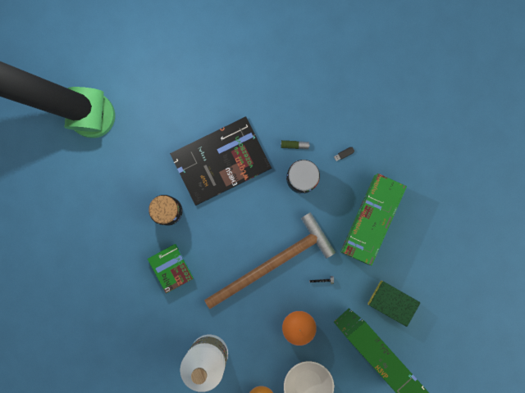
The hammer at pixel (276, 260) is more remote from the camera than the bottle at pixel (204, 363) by 0.26 m.
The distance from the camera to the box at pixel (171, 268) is 1.87 m.
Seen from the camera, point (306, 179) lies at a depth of 1.81 m.
